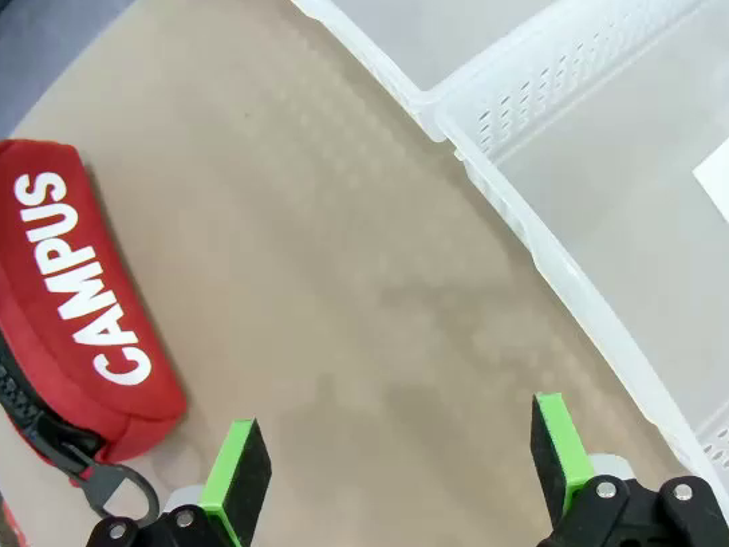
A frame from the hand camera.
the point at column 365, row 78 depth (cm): 27
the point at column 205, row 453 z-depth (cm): 26
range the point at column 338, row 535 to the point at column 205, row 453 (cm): 9
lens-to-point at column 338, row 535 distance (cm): 24
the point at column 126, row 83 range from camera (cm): 30
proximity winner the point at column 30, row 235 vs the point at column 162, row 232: point at column 30, row 235
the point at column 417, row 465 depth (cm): 23
